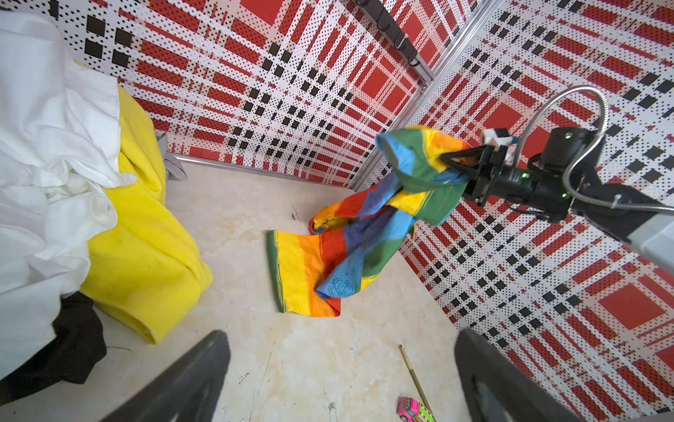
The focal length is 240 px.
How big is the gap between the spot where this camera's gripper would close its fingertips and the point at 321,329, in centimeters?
35.8

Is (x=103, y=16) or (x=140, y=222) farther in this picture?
(x=103, y=16)

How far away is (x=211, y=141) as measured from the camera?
0.576 m

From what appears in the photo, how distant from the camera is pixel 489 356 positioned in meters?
0.074

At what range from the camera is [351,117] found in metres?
0.754

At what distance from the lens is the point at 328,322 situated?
0.439 metres

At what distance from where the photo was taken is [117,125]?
281mm

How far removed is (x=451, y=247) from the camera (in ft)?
2.450

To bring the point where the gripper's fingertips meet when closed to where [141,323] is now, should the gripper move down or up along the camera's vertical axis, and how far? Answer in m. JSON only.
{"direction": "down", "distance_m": 0.069}

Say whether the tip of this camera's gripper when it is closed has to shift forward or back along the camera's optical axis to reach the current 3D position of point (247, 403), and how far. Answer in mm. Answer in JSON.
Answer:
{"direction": "forward", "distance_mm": 194}

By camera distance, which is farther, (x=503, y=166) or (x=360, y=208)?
(x=360, y=208)

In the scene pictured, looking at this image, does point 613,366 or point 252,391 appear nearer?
point 252,391

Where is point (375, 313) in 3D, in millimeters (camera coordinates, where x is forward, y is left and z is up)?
(529, -81, -219)

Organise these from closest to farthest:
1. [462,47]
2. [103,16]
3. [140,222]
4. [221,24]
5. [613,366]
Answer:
1. [140,222]
2. [103,16]
3. [221,24]
4. [613,366]
5. [462,47]

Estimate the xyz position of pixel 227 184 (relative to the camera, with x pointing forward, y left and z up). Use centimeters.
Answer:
(53.7, 25.5, 5.1)

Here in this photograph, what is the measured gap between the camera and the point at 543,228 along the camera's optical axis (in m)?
0.607

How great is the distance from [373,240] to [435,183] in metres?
0.154

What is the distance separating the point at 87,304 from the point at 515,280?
84.0cm

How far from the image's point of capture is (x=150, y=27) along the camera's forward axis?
1.257 feet

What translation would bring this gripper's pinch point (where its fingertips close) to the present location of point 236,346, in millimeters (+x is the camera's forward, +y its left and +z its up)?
(230, 141, -125)

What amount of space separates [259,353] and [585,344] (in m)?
0.730

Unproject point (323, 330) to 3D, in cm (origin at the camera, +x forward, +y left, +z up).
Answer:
(42.0, 2.8, -20.2)

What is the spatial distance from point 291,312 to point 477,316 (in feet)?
1.906

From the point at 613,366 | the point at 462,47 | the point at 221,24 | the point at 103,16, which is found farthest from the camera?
the point at 462,47

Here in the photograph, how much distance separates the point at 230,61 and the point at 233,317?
450 mm

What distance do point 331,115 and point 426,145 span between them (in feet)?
1.188

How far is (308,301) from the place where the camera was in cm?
44.0
